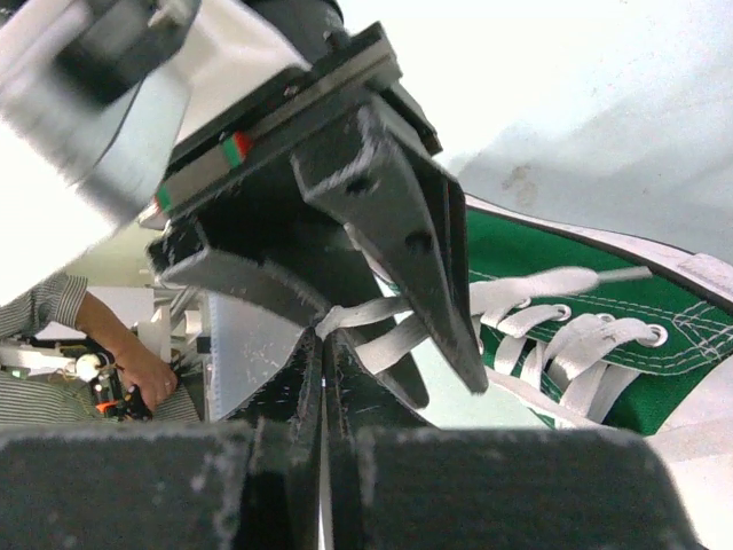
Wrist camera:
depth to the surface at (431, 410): 13.4 inches
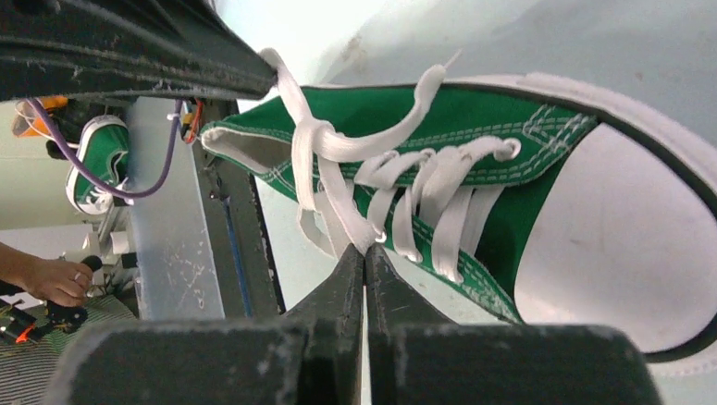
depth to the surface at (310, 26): 11.2 inches
